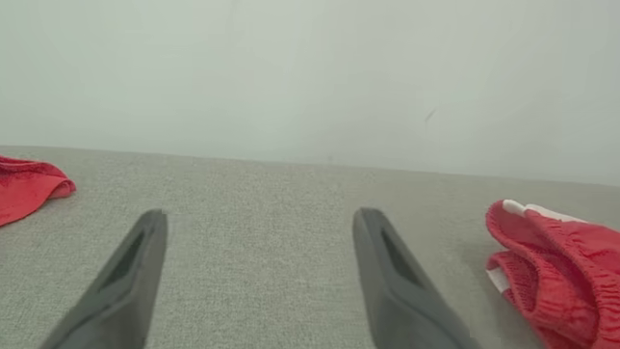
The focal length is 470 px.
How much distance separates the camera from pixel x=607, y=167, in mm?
About 722 millimeters.
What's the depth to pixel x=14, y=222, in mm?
The camera is 313 millimeters from pixel x=14, y=222.
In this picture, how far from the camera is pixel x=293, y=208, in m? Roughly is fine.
Around 0.38 meters.
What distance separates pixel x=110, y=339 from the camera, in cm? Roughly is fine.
7 centimeters or so.
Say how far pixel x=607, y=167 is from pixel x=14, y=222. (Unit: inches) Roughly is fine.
Estimated: 30 inches.
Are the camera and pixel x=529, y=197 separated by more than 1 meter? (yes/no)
No
